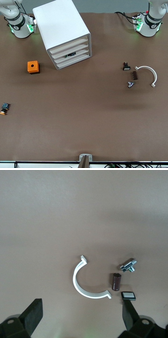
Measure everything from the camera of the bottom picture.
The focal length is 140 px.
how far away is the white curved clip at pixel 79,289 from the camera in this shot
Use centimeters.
Approximately 50.5cm.

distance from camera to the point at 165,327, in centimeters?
It's 58.3cm away.

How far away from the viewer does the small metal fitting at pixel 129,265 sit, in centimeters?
That's 46.3cm.

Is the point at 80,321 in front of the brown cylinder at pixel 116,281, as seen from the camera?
no

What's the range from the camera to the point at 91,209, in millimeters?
Depth: 417mm.

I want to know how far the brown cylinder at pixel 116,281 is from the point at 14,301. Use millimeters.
Approximately 412mm.

